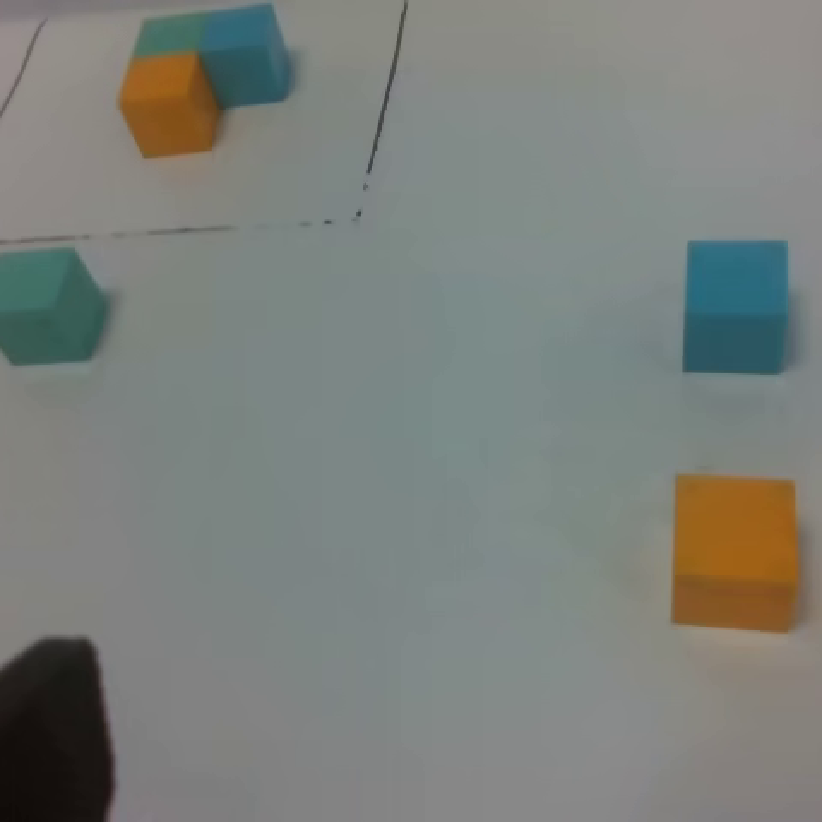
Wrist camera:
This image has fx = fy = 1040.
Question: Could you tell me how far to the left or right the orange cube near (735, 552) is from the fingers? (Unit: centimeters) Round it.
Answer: Roughly 10 centimeters to the right for the orange cube near (735, 552).

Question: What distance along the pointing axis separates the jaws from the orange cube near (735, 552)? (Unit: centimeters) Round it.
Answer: Around 20 centimeters forward.

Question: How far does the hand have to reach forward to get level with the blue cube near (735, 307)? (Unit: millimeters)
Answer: Roughly 296 millimeters.

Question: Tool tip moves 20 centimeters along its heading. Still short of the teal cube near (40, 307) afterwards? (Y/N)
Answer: Y

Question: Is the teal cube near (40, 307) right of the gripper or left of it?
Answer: Confirmed: left.

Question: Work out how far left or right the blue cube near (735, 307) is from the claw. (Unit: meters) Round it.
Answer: It's 0.13 meters to the right.

